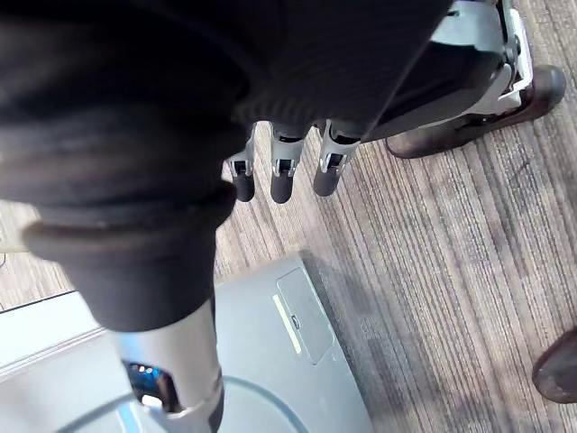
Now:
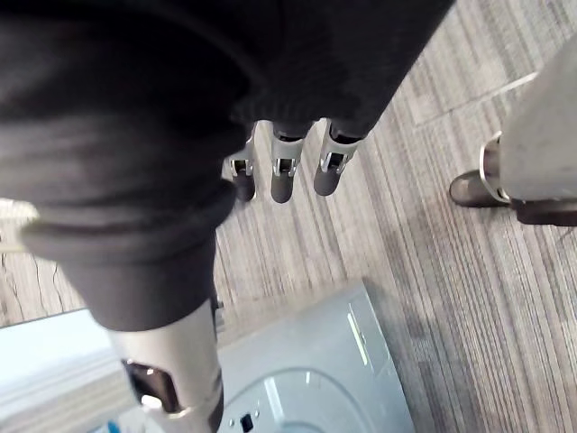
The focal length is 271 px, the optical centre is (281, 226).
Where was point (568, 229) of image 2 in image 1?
[523, 164]
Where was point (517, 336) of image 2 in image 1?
[472, 300]
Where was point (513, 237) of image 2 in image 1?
[459, 181]
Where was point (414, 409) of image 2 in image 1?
[368, 394]
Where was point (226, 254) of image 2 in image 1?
hidden
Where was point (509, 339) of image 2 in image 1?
[464, 304]
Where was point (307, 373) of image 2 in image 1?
hidden
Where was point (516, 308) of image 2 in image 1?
[468, 266]
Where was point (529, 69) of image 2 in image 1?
out of view
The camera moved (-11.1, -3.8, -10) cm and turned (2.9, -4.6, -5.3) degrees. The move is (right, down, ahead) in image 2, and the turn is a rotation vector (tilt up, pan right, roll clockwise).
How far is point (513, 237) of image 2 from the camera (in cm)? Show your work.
Same point in image 1: (459, 181)
Lens distortion: small
With the camera's turn undone = (459, 181) rotated by (-2.9, 4.6, 5.3) degrees = (494, 211)
Disparity in y = 211 - 237 = -26 px
Pixels from centre = 211 - 226 = -15 px
Depth = (focal length * move down - pixels from centre * move ahead) / disparity = (271 * (-3.8) - (-15) * (-10)) / (-26) = (-1029.8 - 150) / (-26) = -1179.8 / (-26) = 45.4 cm
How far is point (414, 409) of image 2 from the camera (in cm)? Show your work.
Same point in image 1: (368, 394)
Lens distortion: small
With the camera's turn undone = (368, 394) rotated by (-2.9, 4.6, 5.3) degrees = (378, 428)
Disparity in x = 378 - 414 = -36 px
Pixels from centre = 378 - 281 = 97 px
Depth = (focal length * move right - pixels from centre * move ahead) / disparity = (271 * (-11.1) - 97 * (-10)) / (-36) = (-3008.1 - (-970)) / (-36) = -2038.1 / (-36) = 56.6 cm
